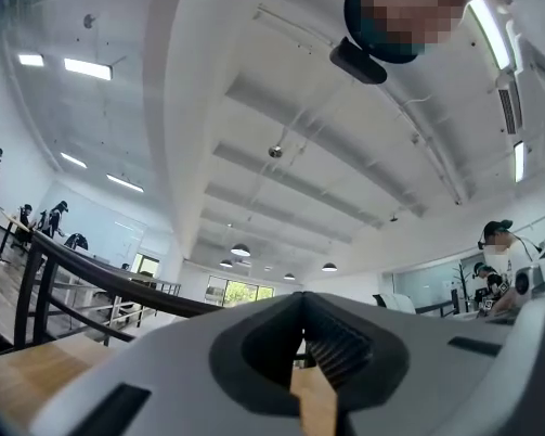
(1) What's the distance between pixel column 230, row 100 and pixel column 300, row 139? [metres] A rough figure will do. Answer in JSON.
Solution: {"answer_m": 1.3}
(2) If I'm looking through this camera, how far away is pixel column 298, row 222? [metres] A rough figure will do. Answer in JSON.
Solution: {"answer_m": 5.0}
(3) What's the straight distance from pixel column 361, row 94 over to pixel column 288, row 278? [metres] A rough figure will do. Answer in JSON.
Solution: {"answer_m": 6.1}
(4) What distance separates pixel column 230, row 100 from the camera? [metres] A rough figure will do. Answer in JSON.
Solution: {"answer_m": 2.2}
(5) How far is pixel column 288, row 278 from where the picture was taken? [metres] A rough figure will do. Answer in JSON.
Solution: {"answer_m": 6.2}
(6) Which one is closer up, pixel column 300, row 139 or pixel column 181, row 217? Answer in JSON.
Solution: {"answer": "pixel column 300, row 139"}
